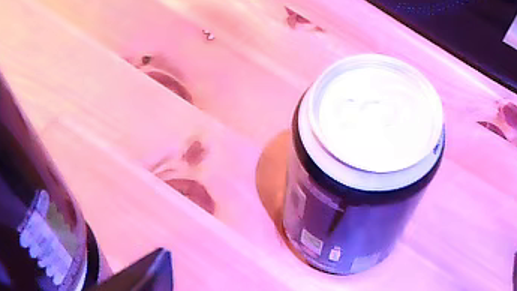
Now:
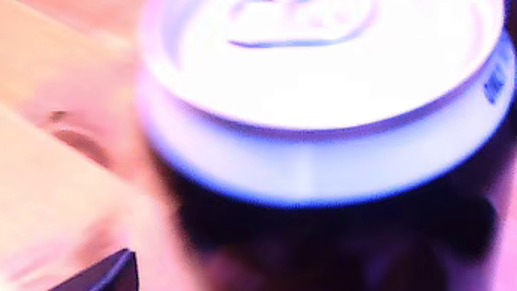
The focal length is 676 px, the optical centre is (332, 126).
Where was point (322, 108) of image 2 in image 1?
[383, 159]
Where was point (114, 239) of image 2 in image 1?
[205, 147]
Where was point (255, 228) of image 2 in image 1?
[352, 193]
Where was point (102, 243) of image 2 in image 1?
[199, 149]
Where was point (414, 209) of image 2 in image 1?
[407, 189]
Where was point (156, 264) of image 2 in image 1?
[231, 164]
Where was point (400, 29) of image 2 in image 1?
[407, 124]
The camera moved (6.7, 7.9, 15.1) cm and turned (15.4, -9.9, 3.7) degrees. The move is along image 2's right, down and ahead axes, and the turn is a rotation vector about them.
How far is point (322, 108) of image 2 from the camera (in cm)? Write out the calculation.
Match in image 1: (383, 159)
Lens distortion: small
Without the rotation = (383, 159) rotated by (-15.4, 9.9, -3.7) degrees = (518, 345)
Shift in y = 345 - 108 = 237 px
Pixels from centre = 345 - 126 = 219 px
Depth = (focal length · move down - pixels from centre · move ahead) / shift = (676 · 7.9 - 219 · 15.1) / 237 = (5340.4 - 3306.9) / 237 = 2033.5 / 237 = 8.6 cm
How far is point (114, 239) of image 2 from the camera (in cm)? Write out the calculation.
Match in image 1: (205, 147)
Lens distortion: small
Without the rotation = (205, 147) rotated by (-15.4, 9.9, -3.7) degrees = (328, 338)
Shift in x = 328 - 114 = 214 px
Pixels from centre = 328 - 332 = -4 px
Depth = (focal length · move right - pixels from centre · move ahead) / shift = (676 · 6.7 - (-4) · 15.1) / 214 = (4529.2 - (-60.4)) / 214 = 4589.6 / 214 = 21.4 cm
